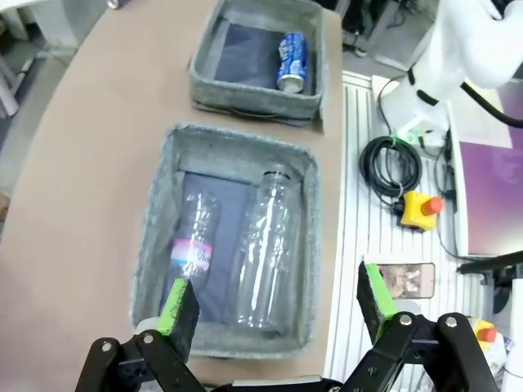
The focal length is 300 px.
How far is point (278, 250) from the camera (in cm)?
44.1
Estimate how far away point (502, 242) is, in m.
0.56
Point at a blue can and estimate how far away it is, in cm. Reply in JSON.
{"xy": [292, 60], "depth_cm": 50.8}
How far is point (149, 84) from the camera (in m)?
0.51
